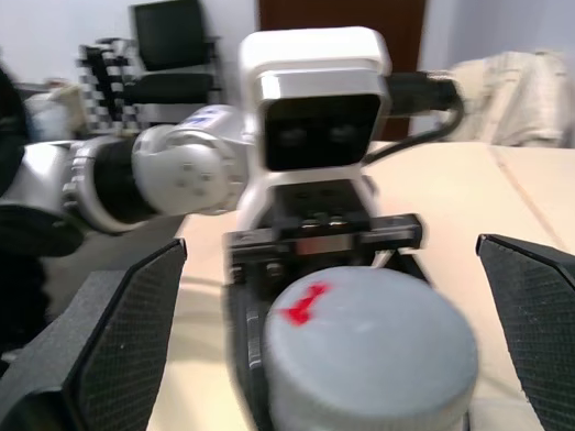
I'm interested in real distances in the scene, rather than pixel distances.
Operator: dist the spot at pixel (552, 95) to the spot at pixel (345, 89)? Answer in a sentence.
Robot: As the crow flies, the spot at pixel (552, 95) to the spot at pixel (345, 89) is 103.1 centimetres.
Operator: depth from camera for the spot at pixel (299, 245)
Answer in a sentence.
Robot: In camera coordinates, the spot at pixel (299, 245) has a depth of 15.1 centimetres.
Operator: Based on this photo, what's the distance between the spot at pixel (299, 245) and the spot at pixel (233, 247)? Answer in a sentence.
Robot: In the real scene, the spot at pixel (299, 245) and the spot at pixel (233, 247) are separated by 2.3 centimetres, point to point.
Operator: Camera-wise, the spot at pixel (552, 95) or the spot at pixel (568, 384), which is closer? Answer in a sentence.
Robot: Looking at the spot at pixel (552, 95) and the spot at pixel (568, 384), what sits nearer the lens is the spot at pixel (568, 384).
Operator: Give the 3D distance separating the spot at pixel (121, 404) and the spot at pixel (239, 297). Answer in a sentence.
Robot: The segment joining the spot at pixel (121, 404) and the spot at pixel (239, 297) has a length of 8.1 centimetres.
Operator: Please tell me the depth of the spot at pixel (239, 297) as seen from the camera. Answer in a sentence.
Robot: Seen from the camera, the spot at pixel (239, 297) lies at a depth of 14.8 centimetres.
